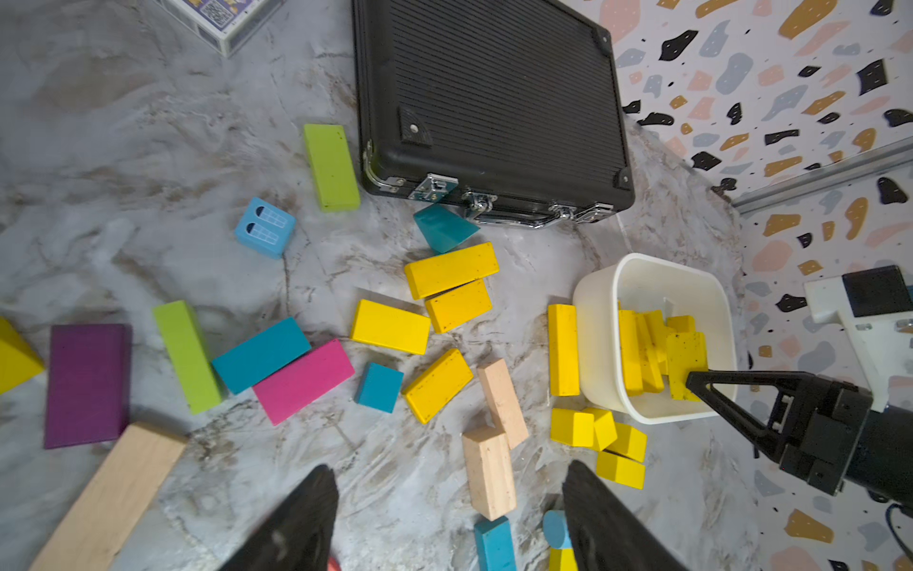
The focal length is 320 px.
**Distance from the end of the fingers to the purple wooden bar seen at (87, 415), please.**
20.6 cm.

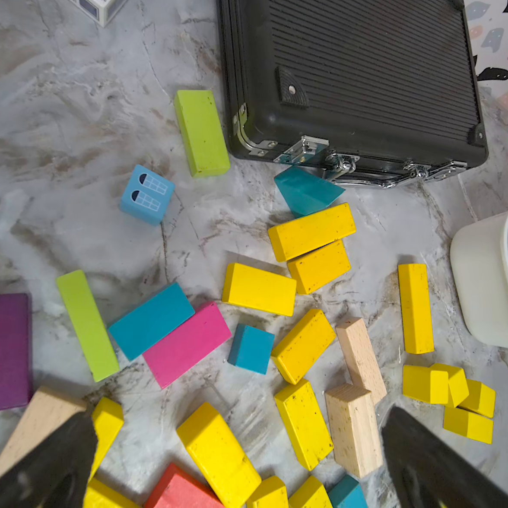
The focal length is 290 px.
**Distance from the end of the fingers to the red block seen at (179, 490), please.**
14.0 cm.

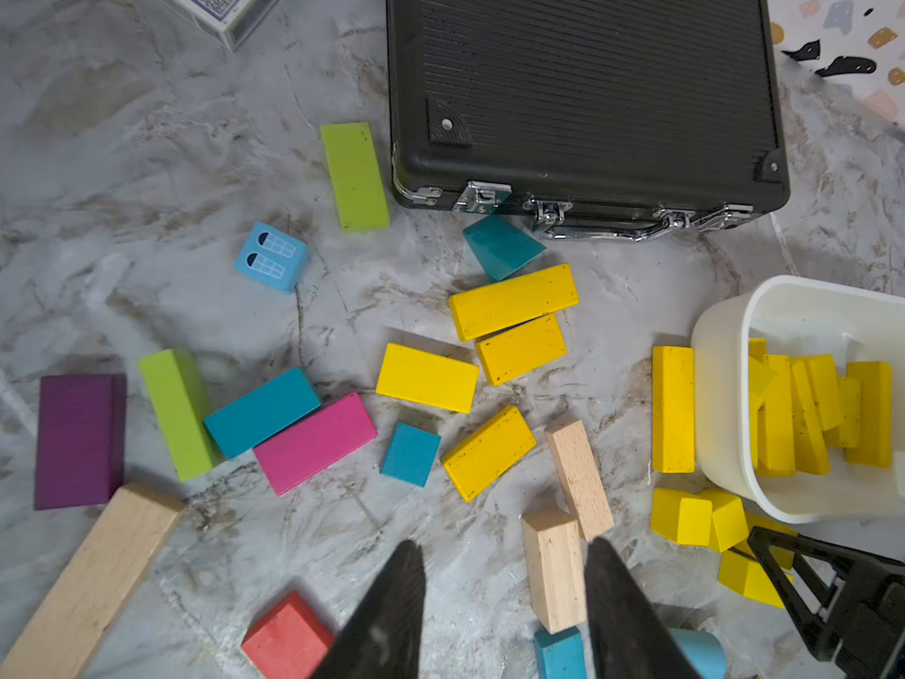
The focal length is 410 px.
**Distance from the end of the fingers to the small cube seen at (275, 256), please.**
20.9 cm.

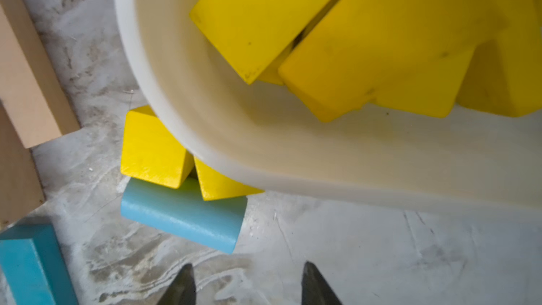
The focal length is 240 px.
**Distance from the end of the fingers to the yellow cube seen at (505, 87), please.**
12.1 cm.

